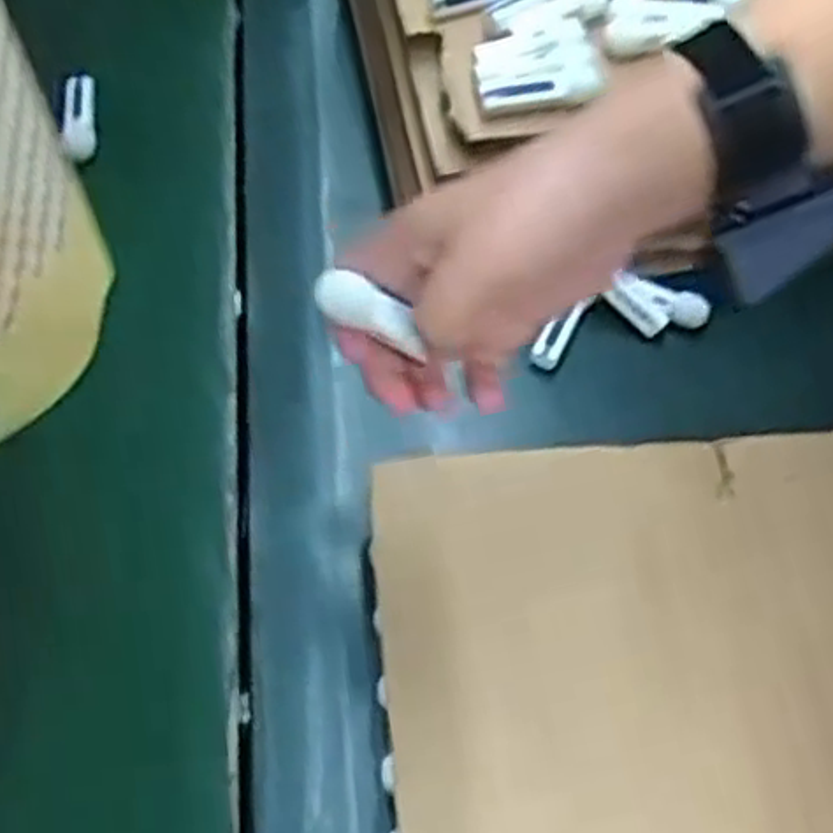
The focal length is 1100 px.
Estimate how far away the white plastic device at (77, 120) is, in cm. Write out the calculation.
Edge pixels: (77, 74), (81, 166)
Actual size: about 6.0 cm
Apparent size = sqrt((81 - 77)^2 + (166 - 74)^2) = 92 px
Distance from the camera = focal length * actual size / apparent size = 1100 * 6.0 / 92 = 71.7 cm
